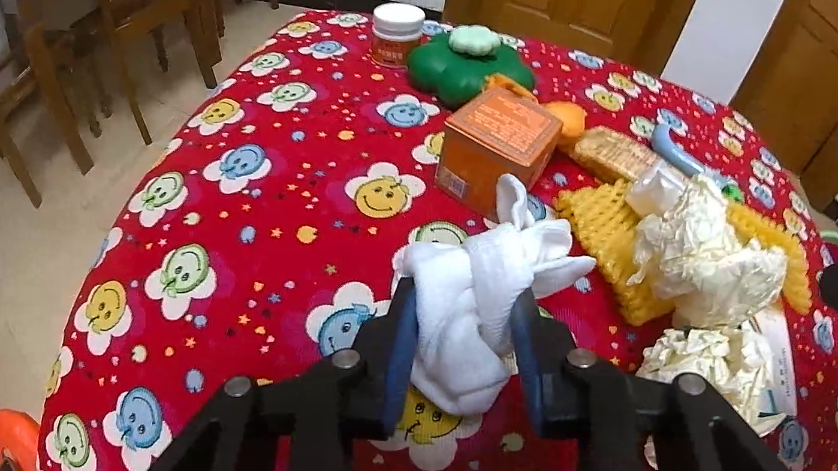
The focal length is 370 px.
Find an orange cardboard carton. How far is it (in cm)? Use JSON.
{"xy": [500, 153], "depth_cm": 15.8}
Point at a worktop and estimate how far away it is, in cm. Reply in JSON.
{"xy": [246, 183], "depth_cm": 17.0}
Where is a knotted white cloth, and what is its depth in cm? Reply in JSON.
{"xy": [473, 296], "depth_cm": 11.1}
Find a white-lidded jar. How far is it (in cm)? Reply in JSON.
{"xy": [398, 36], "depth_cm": 25.7}
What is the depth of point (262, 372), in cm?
11.3
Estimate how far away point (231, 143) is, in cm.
18.7
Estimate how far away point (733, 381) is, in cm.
9.4
